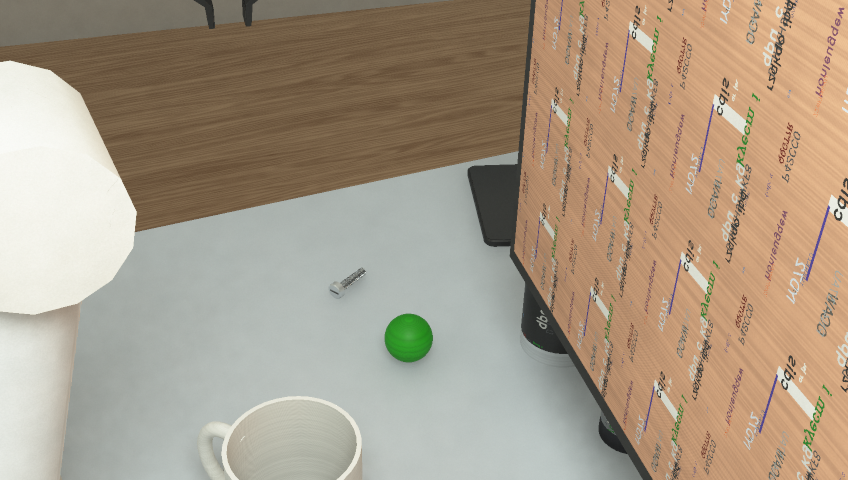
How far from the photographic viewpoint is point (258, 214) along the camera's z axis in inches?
38.30

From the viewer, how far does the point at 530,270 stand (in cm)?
67.8

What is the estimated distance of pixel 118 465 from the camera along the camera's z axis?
701mm

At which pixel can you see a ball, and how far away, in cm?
(408, 337), 77.1 cm

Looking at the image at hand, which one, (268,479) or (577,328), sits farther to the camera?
(268,479)

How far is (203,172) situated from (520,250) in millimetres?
2030

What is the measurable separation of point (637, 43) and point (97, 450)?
19.26 inches

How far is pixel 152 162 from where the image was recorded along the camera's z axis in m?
2.641

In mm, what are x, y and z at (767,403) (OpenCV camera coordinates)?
(146, 70, 410)

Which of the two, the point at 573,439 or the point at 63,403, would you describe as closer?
the point at 63,403

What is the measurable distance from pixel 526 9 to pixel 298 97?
3.529 ft

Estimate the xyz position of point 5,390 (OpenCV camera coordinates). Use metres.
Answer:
(-0.177, 0.064, 0.408)

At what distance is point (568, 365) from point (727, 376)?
35.7cm

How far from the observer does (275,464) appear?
2.142 ft

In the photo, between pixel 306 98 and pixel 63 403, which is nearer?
pixel 63 403

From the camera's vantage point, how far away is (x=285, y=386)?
77.1 cm

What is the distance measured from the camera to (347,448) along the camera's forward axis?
62.8 cm

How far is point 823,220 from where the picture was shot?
14.04 inches
